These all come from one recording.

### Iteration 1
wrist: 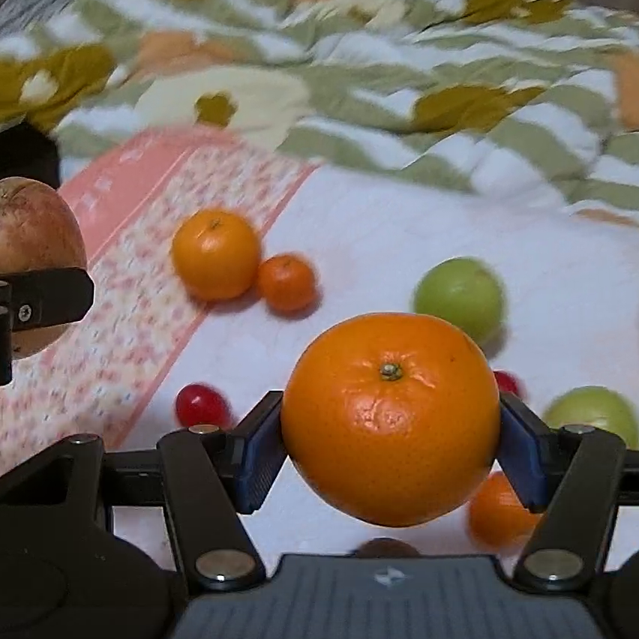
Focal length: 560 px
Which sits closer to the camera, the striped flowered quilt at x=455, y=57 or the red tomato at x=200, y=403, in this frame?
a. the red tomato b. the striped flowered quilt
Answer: a. the red tomato
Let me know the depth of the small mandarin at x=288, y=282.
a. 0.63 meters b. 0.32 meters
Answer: b. 0.32 meters

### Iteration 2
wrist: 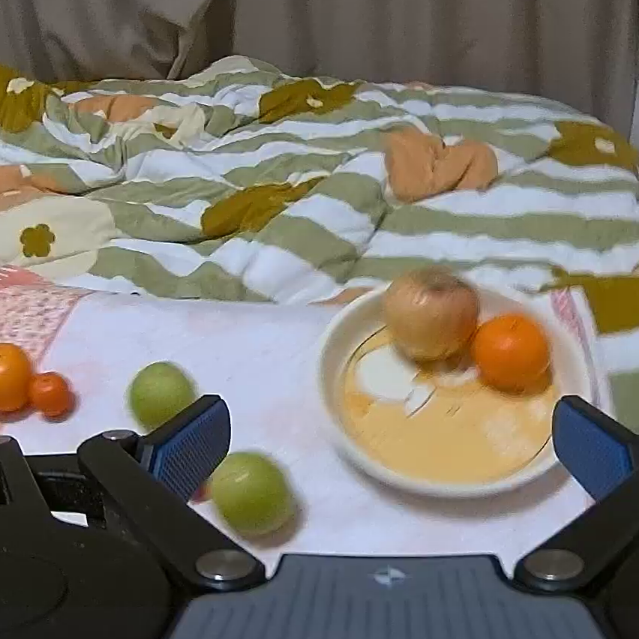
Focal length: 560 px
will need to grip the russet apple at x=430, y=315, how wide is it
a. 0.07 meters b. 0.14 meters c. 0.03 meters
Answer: a. 0.07 meters
